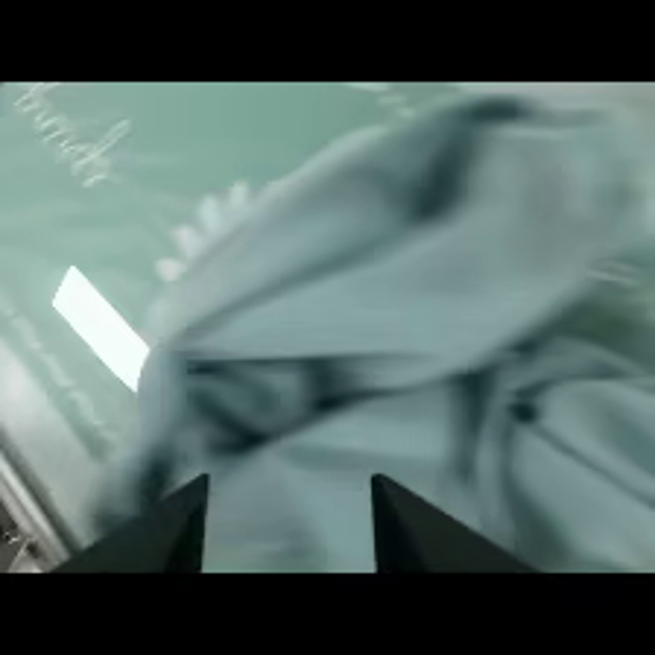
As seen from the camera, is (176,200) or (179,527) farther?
(176,200)

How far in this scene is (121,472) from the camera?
41.4 cm

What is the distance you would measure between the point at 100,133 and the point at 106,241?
65 millimetres

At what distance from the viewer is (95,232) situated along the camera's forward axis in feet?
1.357

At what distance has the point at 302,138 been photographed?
32.7 cm

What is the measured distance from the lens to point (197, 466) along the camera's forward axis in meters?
0.369

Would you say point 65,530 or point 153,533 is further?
point 65,530

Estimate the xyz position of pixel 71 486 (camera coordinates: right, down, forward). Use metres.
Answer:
(-0.140, 0.081, 0.443)

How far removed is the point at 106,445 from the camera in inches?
16.61

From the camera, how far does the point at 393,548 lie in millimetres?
171

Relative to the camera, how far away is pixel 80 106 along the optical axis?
0.412m

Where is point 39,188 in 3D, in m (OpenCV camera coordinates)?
(-0.160, -0.115, 0.439)

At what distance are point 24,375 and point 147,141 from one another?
0.611ft

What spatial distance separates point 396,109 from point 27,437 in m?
0.327

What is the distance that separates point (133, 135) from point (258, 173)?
0.313 feet

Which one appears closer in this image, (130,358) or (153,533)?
(153,533)

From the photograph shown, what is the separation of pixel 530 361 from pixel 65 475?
308 millimetres

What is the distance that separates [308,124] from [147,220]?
0.116 meters

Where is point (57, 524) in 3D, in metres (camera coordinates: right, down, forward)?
(-0.154, 0.109, 0.455)

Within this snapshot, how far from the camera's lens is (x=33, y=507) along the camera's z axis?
18.14 inches

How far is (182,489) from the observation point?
0.589ft
